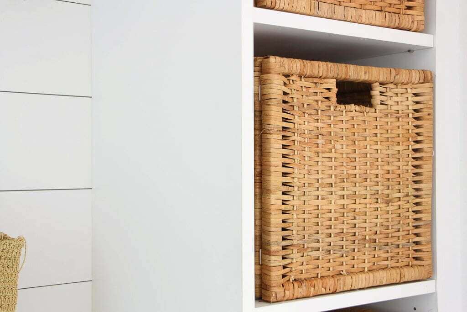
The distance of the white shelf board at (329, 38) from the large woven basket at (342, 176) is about 19.9 cm.
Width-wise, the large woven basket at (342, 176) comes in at 31.2 cm.
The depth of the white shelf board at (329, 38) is 115.6 cm.
